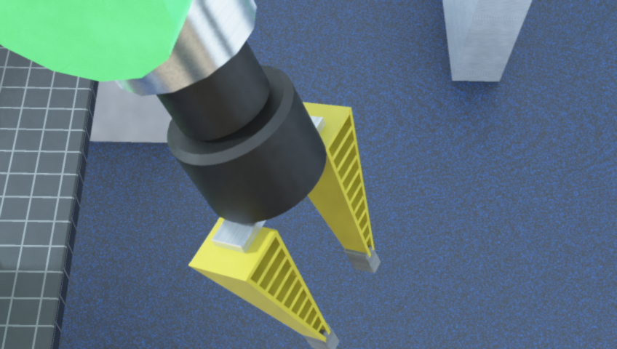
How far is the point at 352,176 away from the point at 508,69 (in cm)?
160.2

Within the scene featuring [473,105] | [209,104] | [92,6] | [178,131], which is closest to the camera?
[92,6]

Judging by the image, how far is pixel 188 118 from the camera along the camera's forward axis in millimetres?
380

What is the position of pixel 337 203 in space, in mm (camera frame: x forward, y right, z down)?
(488, 17, 17)

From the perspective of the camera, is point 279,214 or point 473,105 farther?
point 473,105

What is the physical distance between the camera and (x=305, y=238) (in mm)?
1741

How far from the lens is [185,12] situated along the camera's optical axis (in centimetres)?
31.9

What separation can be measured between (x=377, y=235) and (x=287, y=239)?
19.3 centimetres

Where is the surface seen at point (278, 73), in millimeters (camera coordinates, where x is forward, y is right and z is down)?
(409, -15, -50)

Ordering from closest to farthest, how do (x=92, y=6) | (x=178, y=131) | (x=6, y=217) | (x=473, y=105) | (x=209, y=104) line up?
1. (x=92, y=6)
2. (x=209, y=104)
3. (x=178, y=131)
4. (x=6, y=217)
5. (x=473, y=105)

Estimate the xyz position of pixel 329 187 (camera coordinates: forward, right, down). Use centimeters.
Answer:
(47.7, 1.2, 0.7)

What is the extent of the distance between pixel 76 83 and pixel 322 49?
1153 mm

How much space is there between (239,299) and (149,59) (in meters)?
1.378

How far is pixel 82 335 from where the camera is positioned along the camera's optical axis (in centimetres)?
161.1

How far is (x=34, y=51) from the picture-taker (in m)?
0.335

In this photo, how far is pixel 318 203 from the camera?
50.0cm

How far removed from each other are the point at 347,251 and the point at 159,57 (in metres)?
0.244

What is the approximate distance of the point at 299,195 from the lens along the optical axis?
41.2 centimetres

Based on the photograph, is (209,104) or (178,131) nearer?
(209,104)

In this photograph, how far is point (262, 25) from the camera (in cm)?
203.3

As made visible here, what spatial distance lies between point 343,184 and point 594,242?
142.1cm

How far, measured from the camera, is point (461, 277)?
5.615 ft

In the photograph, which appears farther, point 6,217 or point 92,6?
point 6,217
